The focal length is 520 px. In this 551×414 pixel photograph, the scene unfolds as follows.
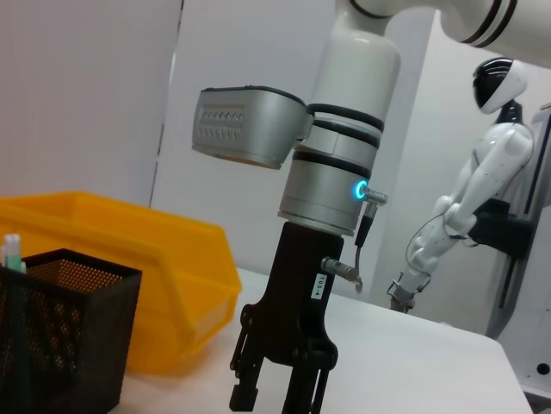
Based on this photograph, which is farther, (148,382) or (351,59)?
(148,382)

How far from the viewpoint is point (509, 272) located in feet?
6.652

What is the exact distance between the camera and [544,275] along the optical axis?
6.246 feet

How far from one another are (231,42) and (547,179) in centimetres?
151.3

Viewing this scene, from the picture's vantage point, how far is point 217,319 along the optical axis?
0.519 m

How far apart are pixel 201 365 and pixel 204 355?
0.069 ft

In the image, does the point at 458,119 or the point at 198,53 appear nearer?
the point at 198,53

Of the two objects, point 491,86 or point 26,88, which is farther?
point 491,86

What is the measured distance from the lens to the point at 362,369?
574mm

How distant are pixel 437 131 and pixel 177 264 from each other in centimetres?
223.8

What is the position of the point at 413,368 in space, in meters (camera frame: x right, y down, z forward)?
(0.165, 0.183, 0.605)

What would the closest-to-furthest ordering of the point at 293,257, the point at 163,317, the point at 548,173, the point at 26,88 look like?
the point at 293,257 → the point at 163,317 → the point at 26,88 → the point at 548,173

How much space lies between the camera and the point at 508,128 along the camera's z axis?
186.3 cm

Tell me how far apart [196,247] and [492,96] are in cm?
178.9

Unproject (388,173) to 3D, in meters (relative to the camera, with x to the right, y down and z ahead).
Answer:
(0.189, -0.056, 0.833)

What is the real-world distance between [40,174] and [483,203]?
1.618 metres

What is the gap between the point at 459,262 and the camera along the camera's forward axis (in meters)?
2.619

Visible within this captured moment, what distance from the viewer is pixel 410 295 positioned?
2.040 meters

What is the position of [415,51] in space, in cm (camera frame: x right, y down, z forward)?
(22.3, -24.1, 80.7)

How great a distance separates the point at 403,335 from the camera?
0.709 m

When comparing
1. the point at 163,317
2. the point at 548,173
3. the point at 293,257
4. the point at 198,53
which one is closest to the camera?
the point at 293,257

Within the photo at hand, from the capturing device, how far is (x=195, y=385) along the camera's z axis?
46.6 centimetres

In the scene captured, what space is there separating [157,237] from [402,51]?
0.486m
